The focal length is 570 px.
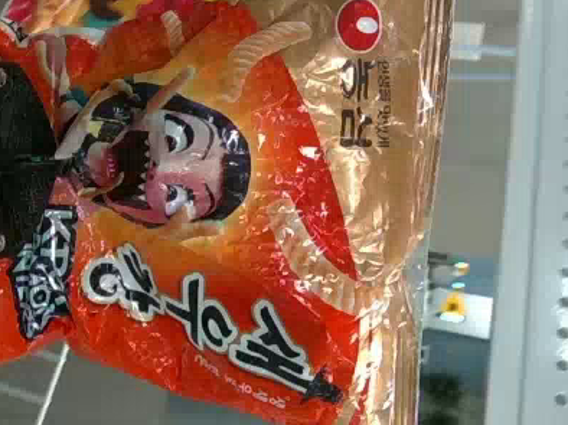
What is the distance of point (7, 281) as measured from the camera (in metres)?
0.188

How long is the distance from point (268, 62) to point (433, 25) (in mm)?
47

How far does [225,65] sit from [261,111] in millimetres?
16

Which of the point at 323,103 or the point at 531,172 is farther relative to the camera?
the point at 531,172

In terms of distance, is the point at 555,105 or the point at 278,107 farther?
the point at 555,105

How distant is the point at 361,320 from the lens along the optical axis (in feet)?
0.541

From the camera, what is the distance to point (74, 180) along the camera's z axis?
0.169 metres

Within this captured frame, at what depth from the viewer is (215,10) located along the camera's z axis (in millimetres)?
160

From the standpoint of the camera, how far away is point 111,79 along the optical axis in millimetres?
171

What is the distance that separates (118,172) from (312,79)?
0.061 meters

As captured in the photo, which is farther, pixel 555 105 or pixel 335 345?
pixel 555 105

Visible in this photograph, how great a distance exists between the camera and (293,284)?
162mm

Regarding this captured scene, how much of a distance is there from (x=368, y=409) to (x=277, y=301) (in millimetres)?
44

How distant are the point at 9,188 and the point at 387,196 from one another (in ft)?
0.339

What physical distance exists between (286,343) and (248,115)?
66 mm

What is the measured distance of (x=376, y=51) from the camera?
155mm

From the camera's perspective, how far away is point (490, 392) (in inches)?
11.77

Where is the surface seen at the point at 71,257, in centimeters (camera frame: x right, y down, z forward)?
(-7.0, 1.5, 18.4)

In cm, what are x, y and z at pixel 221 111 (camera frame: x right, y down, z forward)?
(-1.7, -2.8, 15.3)

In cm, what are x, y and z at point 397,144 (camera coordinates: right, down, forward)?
(3.1, -1.9, 16.0)

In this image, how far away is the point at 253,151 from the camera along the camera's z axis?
15.6 centimetres
